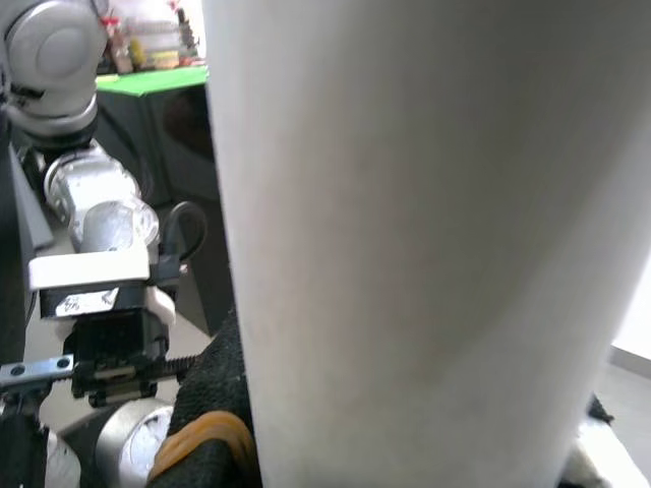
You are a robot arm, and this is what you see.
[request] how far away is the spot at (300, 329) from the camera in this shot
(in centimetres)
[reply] It's about 6.2 cm away.
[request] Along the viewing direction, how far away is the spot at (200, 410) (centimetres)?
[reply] The depth is 6.9 cm.
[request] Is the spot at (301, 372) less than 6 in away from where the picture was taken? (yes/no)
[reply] yes
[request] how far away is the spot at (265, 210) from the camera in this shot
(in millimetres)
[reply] Roughly 60 mm from the viewpoint.
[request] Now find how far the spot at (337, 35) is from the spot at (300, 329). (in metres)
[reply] It comes to 0.041 m.
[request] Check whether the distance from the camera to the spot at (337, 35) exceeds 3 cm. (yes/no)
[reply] yes
